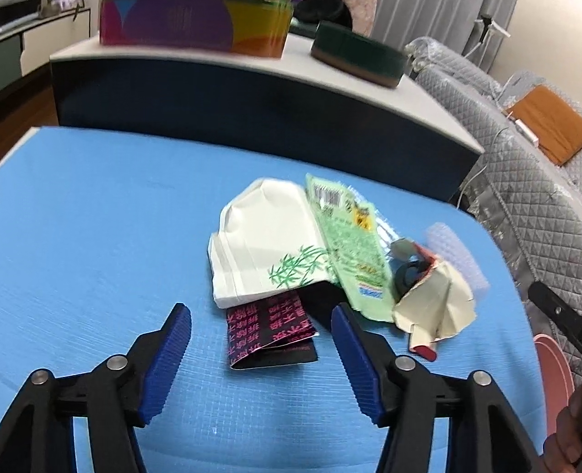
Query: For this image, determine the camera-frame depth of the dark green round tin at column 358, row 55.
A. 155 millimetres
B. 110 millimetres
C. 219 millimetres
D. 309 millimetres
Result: D
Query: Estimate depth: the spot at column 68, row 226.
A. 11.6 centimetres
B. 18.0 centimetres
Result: B
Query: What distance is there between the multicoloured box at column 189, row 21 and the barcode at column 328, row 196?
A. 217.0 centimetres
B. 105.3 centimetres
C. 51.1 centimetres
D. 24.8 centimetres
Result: D
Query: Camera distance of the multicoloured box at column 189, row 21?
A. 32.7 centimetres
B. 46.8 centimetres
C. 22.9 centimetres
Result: C
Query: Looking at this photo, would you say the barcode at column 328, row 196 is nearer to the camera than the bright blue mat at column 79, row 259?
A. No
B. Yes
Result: A
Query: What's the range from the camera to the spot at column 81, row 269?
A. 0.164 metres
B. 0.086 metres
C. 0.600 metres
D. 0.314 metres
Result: A
